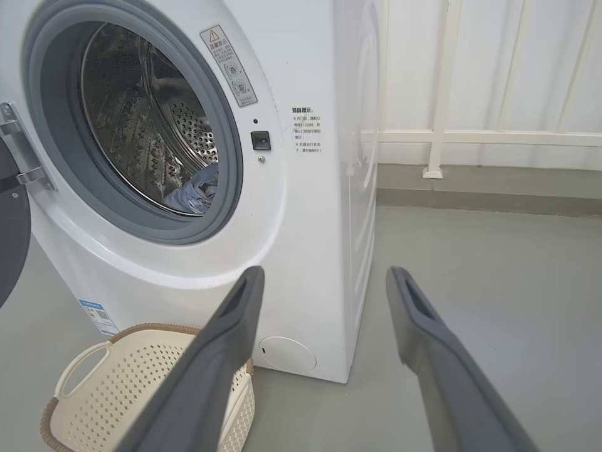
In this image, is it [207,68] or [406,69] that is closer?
[207,68]

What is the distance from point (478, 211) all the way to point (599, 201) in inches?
14.00

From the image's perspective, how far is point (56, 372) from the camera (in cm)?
65.5

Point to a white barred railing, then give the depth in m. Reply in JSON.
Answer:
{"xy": [542, 137], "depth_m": 0.942}

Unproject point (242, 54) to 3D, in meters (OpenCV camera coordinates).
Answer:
(-0.059, -0.171, 0.307)

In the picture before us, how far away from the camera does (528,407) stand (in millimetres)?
475

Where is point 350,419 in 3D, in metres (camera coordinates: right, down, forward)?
(0.082, 0.321, 0.503)

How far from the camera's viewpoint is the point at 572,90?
86.2cm

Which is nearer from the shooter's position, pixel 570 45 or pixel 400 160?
pixel 570 45

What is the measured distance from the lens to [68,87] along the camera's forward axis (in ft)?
1.485

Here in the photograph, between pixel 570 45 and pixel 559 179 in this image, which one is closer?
pixel 570 45

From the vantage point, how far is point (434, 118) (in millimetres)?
1002

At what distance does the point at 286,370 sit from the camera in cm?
55.9

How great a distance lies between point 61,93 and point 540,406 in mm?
890

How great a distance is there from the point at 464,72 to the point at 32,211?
114.7cm

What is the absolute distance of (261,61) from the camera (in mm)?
289

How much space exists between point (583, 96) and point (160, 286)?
125.9 centimetres

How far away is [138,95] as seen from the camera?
70.8 cm
